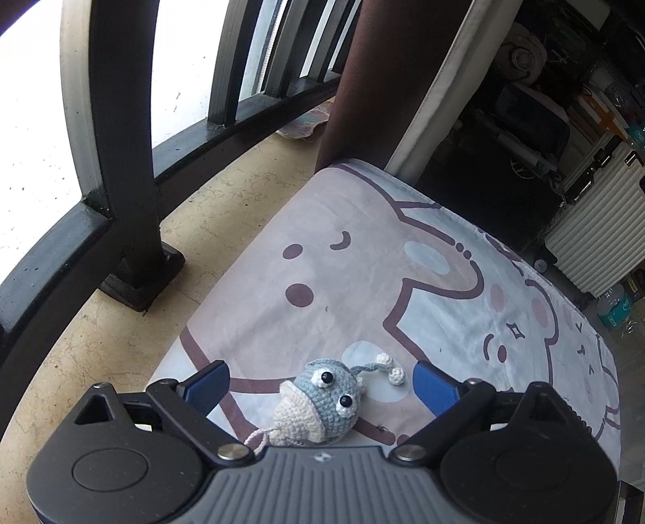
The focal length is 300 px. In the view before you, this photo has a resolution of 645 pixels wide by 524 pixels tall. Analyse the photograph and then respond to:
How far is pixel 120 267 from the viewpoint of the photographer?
0.236m

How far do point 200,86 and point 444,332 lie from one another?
0.359m

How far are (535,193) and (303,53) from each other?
65.1cm

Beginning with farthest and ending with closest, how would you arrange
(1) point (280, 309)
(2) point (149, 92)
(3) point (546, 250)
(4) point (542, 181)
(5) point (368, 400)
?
1. (3) point (546, 250)
2. (4) point (542, 181)
3. (1) point (280, 309)
4. (5) point (368, 400)
5. (2) point (149, 92)

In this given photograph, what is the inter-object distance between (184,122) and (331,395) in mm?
294

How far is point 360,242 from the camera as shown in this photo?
1.062 feet

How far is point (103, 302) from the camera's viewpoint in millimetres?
251

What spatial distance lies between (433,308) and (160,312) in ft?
0.924

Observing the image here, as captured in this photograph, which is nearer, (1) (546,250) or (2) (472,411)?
(2) (472,411)

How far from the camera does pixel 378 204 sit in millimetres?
368

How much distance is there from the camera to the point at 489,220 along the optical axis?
70.9cm

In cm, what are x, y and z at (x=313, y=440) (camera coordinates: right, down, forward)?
(-0.5, 9.5, 17.9)

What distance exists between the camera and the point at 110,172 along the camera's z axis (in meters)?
0.154

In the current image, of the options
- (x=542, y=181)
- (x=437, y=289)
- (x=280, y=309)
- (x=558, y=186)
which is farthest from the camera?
(x=558, y=186)

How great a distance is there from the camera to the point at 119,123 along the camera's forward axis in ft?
0.445

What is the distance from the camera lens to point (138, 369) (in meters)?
0.235

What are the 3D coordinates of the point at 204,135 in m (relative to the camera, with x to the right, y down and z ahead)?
(-0.120, -0.163, 0.261)

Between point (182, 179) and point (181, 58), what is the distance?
12.0cm

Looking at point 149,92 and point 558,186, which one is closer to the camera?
point 149,92

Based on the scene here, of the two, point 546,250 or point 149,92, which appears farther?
point 546,250

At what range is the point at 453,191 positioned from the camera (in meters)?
0.690

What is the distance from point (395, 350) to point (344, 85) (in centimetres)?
30.3

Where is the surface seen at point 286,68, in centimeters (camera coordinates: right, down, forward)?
(-4.6, -30.2, 31.7)
